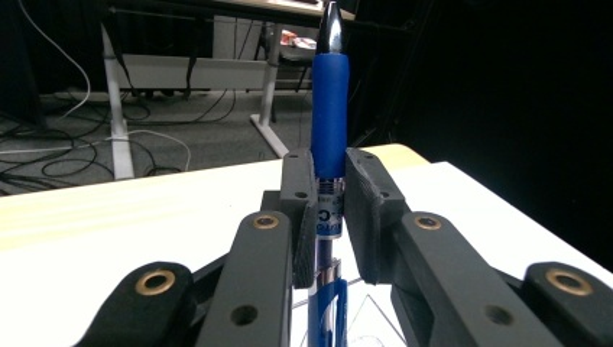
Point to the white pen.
No white pen in view.
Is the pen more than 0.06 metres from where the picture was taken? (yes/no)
Yes.
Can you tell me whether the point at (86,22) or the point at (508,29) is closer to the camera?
point at (508,29)
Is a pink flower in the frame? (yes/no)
No.
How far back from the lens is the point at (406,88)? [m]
1.149
